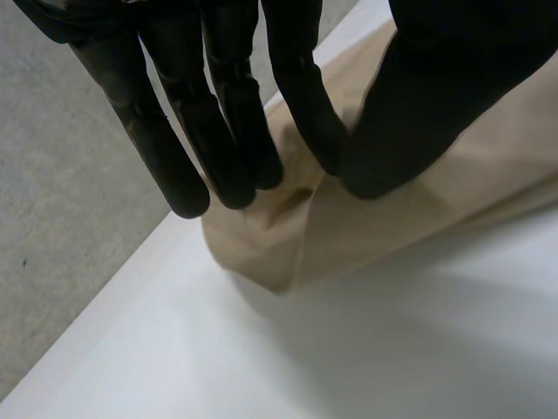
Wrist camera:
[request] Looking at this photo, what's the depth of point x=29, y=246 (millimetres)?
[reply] 450 millimetres
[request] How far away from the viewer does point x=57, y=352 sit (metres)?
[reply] 0.424 metres
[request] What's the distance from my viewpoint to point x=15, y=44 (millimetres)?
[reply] 438 millimetres
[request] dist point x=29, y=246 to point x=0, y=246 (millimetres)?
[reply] 30 millimetres
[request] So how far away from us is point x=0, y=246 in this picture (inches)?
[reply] 17.1 inches
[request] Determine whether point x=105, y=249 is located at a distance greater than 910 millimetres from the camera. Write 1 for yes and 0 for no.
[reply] 0
